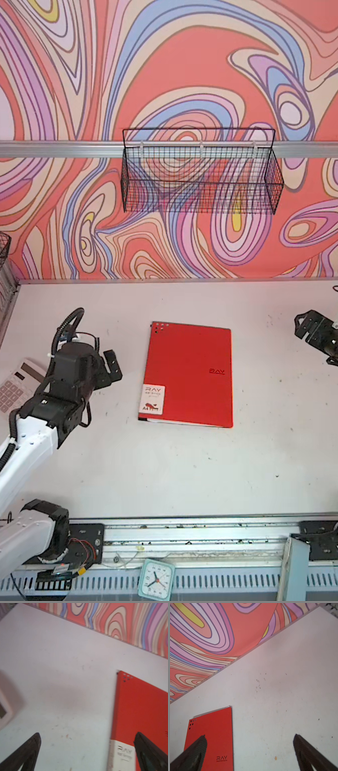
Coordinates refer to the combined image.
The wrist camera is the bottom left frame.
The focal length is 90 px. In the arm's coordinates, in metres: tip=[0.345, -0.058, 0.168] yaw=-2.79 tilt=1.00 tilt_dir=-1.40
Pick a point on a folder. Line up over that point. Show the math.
Folder: pixel (143, 707)
Going straight down, the gripper lands at: (68, 741)
Offset right in the image ≈ 0.241 m
Offset up in the image ≈ 0.092 m
Image right, in the arm's axes = (cos(yaw), sin(yaw)) = (cos(-2.79), sin(-2.79)) = (-0.939, -0.344)
Image up, in the arm's axes = (-sin(yaw), cos(yaw)) = (0.344, -0.939)
Move = offset right × image right + offset up × image up = 0.241 × (-0.939, -0.344) + 0.092 × (0.344, -0.939) = (-0.195, -0.169) m
Goal = tip + move = (0.345, -0.058) + (-0.195, -0.169) = (0.150, -0.227) m
Distance to move = √((-0.195)² + (-0.169)²) = 0.258 m
Already lined up (within 0.02 m)? 0.258 ≥ 0.02, so no
